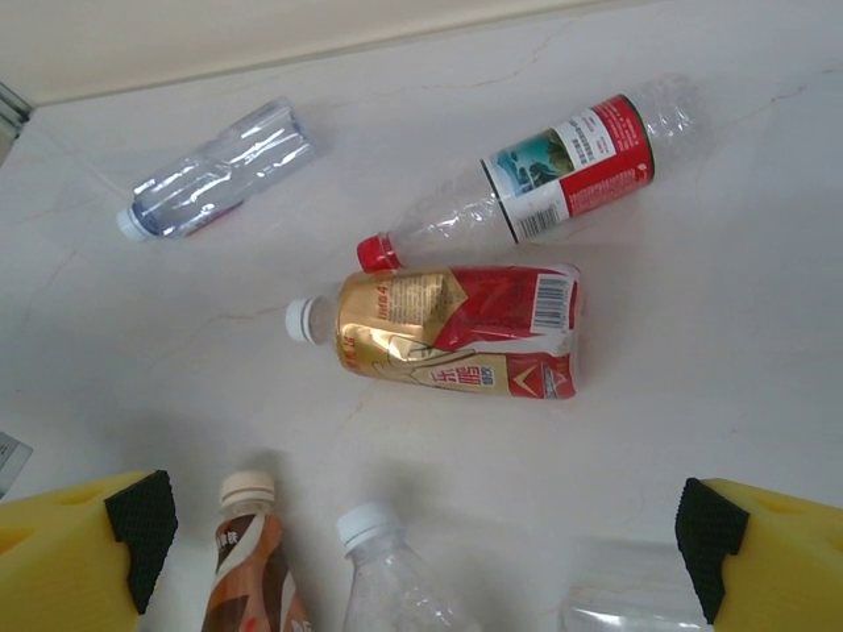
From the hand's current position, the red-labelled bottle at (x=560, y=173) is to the right.
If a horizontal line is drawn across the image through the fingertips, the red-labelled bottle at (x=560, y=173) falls above it.
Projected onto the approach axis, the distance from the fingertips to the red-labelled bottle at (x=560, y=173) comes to 238 millimetres.
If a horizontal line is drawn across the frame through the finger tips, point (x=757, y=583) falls below it.
